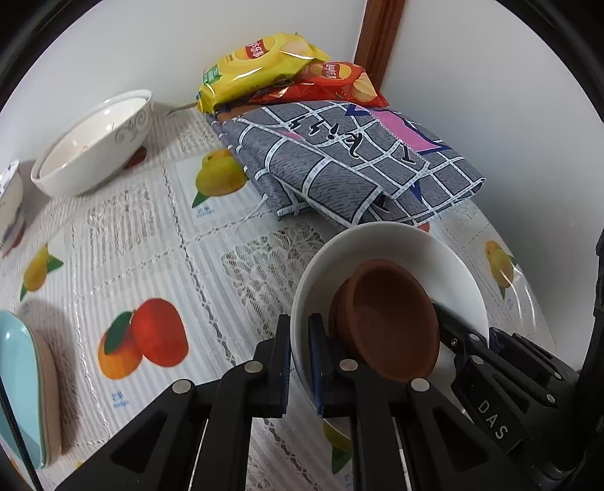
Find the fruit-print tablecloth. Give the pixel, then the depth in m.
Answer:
(159, 242), 0.170 m

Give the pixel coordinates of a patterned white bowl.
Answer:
(94,144)

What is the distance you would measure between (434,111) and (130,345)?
575mm

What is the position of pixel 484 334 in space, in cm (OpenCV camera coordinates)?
(11.3, 4.3, 10.2)

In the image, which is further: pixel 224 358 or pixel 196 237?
pixel 196 237

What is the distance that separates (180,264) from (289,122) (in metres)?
0.17

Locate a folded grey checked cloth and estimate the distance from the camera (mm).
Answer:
[340, 166], 146 mm

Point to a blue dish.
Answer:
(21, 385)

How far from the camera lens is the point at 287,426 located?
12.1cm

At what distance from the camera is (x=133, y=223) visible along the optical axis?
176 millimetres

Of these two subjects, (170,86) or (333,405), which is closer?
(333,405)

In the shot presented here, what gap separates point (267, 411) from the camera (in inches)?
2.56

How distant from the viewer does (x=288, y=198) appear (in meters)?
0.18

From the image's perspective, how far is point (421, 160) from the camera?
0.22 meters

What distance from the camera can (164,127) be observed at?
25.8 cm

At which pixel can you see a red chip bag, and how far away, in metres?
(332, 85), 0.256 metres

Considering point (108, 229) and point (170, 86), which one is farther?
point (170, 86)

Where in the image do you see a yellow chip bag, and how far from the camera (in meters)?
[257, 64], 0.217 meters

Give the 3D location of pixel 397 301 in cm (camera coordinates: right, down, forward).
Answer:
(5.9, 2.3, 12.7)

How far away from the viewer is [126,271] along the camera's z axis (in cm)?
15.4

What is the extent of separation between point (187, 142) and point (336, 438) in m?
0.34

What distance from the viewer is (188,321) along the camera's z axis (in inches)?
5.72

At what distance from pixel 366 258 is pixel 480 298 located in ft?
0.26
